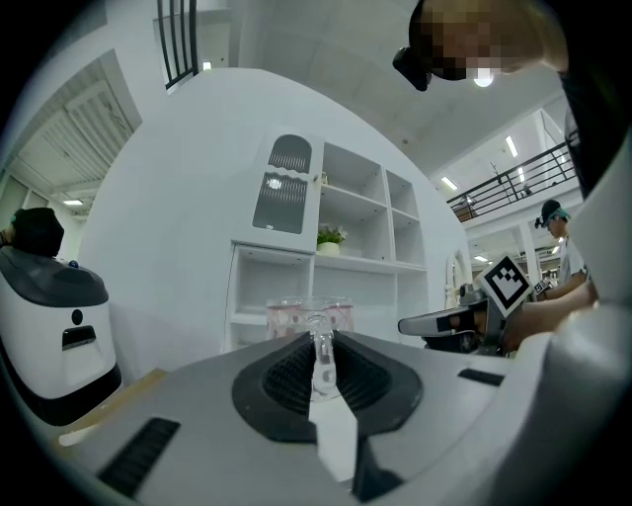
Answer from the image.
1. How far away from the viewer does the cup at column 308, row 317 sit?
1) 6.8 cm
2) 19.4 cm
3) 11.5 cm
3
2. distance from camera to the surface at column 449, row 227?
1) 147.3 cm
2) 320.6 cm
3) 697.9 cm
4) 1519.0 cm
1
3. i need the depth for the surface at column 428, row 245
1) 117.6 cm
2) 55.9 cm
1
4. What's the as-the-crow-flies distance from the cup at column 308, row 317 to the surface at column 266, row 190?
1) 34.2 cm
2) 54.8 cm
2
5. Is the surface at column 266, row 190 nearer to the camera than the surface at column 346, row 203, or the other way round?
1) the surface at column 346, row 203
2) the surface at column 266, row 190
2
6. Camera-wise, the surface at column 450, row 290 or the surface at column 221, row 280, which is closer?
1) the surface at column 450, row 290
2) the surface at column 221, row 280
2
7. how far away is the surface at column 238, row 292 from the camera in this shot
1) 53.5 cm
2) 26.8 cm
1
